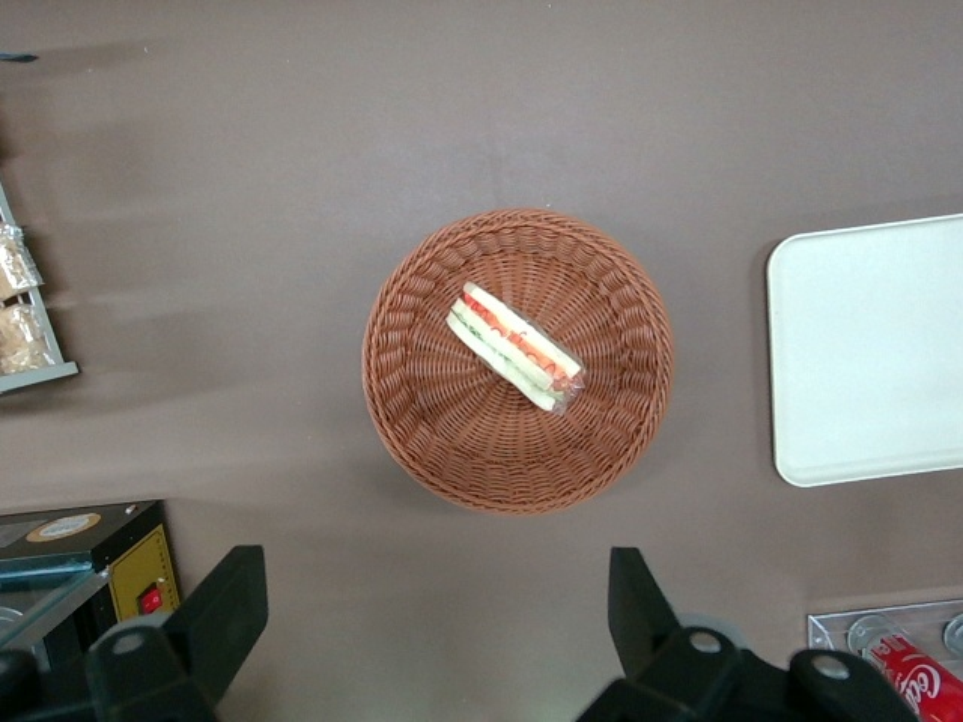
Compared with the fingertips, the sandwich seen at <515, 348> sits off to the side by 0.04 meters right.
Only counting the approach direction, the sandwich seen at <515, 348> is forward of the fingertip plane by 0.35 meters.
